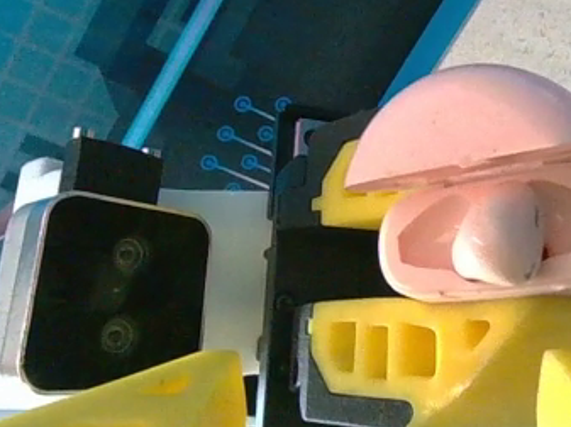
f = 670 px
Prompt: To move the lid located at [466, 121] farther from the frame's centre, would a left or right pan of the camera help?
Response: Left.

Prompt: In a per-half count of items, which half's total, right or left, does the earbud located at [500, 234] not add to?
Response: Left.

